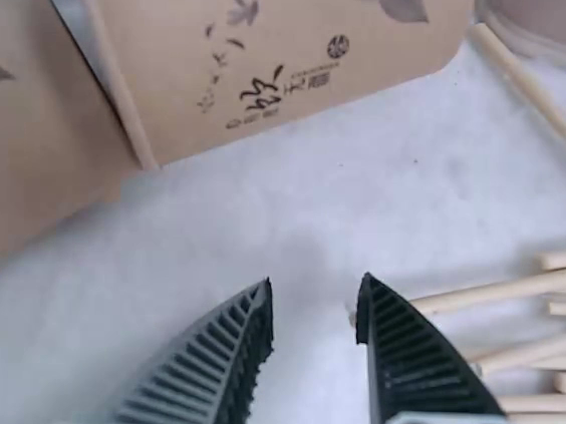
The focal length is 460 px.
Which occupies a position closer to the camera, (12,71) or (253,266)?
(12,71)

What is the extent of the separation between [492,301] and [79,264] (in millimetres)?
114

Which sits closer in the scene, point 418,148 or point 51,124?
point 51,124

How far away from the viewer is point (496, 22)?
0.450 ft

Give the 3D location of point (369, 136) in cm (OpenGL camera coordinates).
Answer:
(2.5, 2.2, -13.2)

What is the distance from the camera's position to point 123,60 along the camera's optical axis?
0.08 meters

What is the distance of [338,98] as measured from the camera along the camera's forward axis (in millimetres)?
101

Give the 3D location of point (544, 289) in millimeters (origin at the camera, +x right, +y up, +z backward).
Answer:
(72, -21, -127)

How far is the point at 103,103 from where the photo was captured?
0.09 meters

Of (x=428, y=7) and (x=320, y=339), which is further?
(x=320, y=339)

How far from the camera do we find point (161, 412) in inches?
3.29

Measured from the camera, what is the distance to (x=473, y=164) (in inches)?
5.22

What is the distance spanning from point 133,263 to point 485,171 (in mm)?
104

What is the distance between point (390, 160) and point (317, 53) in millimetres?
52

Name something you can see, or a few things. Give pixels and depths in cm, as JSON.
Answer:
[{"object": "printed cup", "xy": [278, 52], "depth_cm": 8.6}]

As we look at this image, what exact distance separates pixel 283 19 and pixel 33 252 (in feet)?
0.31

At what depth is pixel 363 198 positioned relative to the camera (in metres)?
0.13

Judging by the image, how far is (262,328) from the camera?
0.369 ft
